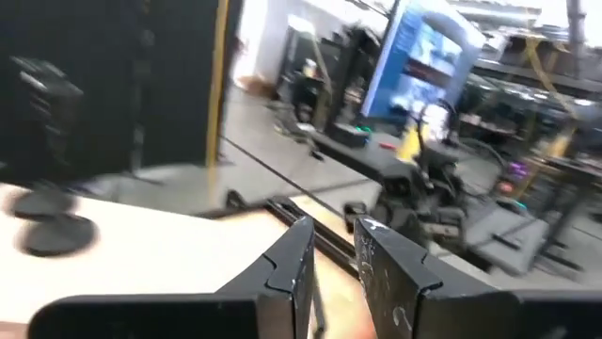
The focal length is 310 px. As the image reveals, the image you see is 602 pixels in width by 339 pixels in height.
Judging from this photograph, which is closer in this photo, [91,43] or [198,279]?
[198,279]

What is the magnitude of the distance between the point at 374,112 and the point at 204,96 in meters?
2.067

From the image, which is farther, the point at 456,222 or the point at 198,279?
the point at 456,222

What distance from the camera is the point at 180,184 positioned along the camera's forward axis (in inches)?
101.93

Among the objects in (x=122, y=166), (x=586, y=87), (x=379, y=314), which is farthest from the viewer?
(x=586, y=87)

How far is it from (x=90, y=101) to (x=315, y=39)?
3.664 meters

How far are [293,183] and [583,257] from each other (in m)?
2.940

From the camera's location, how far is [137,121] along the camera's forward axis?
2.308m

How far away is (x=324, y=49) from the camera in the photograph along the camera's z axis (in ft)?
15.401

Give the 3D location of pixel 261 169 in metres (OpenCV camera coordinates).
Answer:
(-0.461, -0.030, 3.399)

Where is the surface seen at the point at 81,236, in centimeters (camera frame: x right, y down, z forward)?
(-25.8, 7.4, 35.0)

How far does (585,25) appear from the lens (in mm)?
3112

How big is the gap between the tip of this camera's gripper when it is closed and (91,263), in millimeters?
330

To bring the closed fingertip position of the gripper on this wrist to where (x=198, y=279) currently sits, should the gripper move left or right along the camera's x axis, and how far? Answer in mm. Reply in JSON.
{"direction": "left", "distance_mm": 130}

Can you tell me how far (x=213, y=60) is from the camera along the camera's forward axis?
2.587 m

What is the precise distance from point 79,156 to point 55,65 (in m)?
0.609

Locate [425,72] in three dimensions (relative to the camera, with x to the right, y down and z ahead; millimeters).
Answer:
(420, -342, 1041)

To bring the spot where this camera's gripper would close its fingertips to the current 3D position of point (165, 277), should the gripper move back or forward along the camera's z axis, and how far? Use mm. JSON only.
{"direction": "forward", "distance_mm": 226}

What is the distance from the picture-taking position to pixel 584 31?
315.8 centimetres

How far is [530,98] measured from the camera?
138.19 inches

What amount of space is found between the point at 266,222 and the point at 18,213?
0.494m

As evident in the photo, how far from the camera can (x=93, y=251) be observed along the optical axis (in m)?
0.339

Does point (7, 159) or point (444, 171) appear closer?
point (444, 171)

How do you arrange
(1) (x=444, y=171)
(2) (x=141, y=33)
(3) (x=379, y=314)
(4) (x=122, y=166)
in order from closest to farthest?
(3) (x=379, y=314) < (1) (x=444, y=171) < (2) (x=141, y=33) < (4) (x=122, y=166)

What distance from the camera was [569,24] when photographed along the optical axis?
3.218 m

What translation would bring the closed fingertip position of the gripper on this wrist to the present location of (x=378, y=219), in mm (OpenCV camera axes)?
(104, 52, 352)

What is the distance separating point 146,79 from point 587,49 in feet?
14.114
